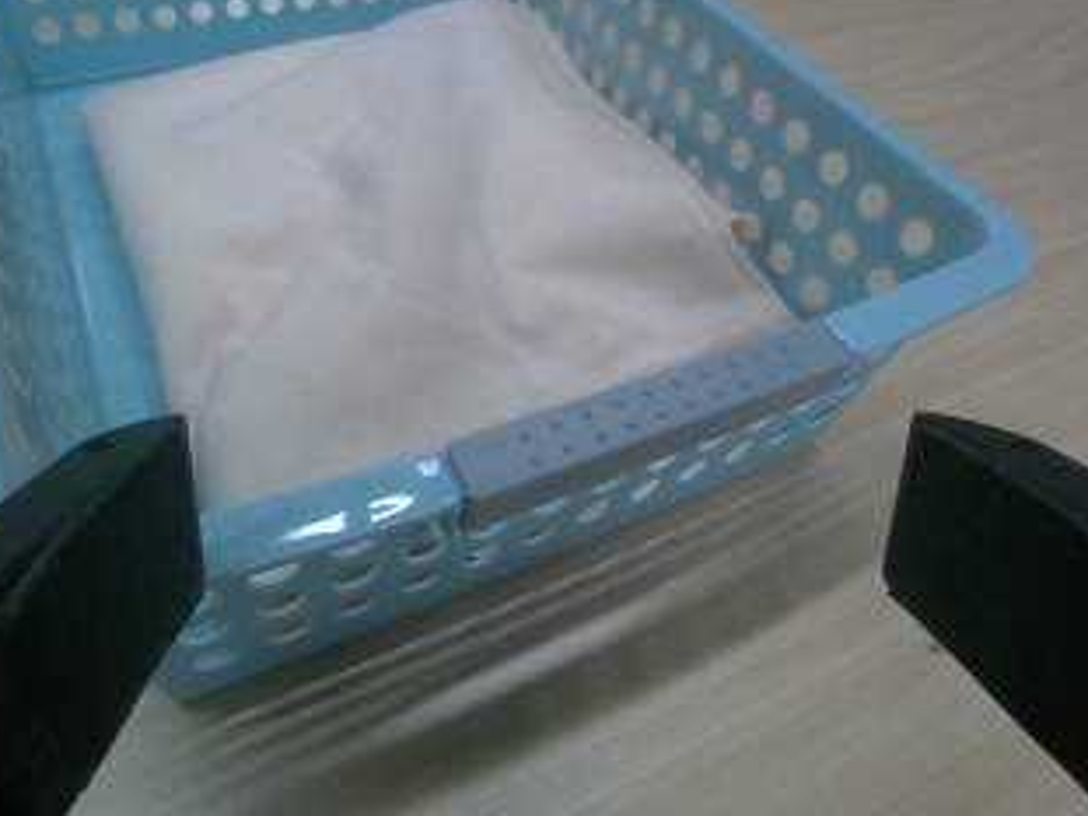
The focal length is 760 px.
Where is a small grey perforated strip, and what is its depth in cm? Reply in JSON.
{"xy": [652, 411], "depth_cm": 12.7}
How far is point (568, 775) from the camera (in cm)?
16.9
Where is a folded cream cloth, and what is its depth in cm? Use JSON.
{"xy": [425, 260], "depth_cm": 20.8}
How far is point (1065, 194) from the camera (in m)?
0.334
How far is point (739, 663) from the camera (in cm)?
18.9
